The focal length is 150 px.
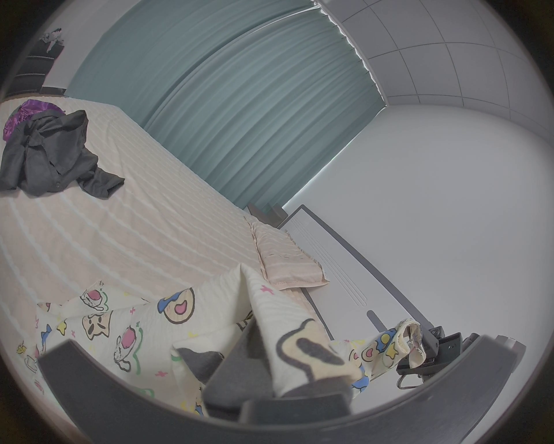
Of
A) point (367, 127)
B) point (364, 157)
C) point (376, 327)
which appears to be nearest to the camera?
point (376, 327)

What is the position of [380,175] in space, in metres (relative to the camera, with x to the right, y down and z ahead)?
(0.881, -0.391, 1.068)

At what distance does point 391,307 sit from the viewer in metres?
0.539

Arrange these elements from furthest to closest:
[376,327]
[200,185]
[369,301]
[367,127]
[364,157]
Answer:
1. [367,127]
2. [364,157]
3. [200,185]
4. [369,301]
5. [376,327]

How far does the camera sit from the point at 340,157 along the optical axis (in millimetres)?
1644

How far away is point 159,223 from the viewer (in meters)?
0.429

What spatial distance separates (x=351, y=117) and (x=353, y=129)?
15.1 cm

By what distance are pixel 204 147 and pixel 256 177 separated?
0.625m

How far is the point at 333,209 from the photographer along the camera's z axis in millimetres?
1237

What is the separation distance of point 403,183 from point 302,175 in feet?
3.674

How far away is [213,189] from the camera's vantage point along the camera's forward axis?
3.911 feet

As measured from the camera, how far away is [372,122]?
1575 millimetres

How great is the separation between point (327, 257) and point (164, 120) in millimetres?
1859

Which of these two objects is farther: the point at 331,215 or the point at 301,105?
the point at 301,105

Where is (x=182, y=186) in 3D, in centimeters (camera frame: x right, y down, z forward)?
(-54.2, -20.7, 76.7)

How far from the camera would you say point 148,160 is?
2.072 feet

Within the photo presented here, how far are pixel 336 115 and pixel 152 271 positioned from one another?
83.25 inches

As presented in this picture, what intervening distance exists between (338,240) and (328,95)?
162.4 cm

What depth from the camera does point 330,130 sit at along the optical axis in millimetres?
1560

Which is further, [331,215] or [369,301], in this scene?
[331,215]

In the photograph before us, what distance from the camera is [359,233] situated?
929mm

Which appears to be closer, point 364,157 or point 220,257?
point 220,257

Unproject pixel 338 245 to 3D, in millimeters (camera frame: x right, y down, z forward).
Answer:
(440, 163, 988)
